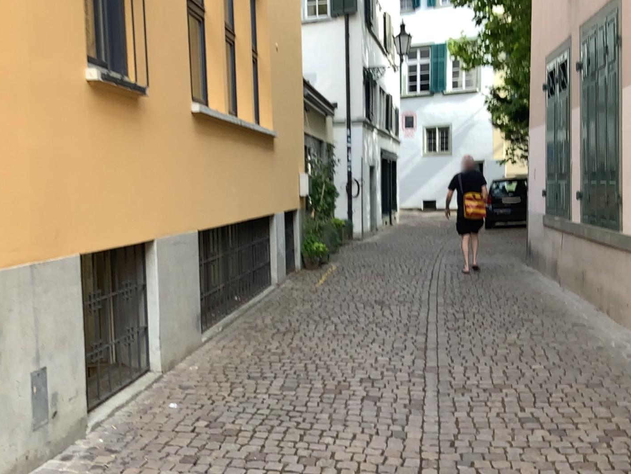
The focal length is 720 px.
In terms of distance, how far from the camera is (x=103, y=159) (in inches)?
174

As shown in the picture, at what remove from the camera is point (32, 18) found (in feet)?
11.9

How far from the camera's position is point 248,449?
3.89 meters

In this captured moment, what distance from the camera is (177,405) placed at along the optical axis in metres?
4.64

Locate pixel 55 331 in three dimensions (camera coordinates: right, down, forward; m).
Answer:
(-1.38, 0.50, 3.81)

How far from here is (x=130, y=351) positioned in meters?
4.87

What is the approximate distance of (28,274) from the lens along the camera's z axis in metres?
3.57

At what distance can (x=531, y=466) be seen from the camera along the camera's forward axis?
11.8 feet

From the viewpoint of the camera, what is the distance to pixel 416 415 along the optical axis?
14.5ft

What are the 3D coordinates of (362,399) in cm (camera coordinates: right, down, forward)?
(31, 108, 478)

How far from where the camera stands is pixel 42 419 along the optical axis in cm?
366

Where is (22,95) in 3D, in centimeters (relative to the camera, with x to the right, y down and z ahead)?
(-145, -70, 353)
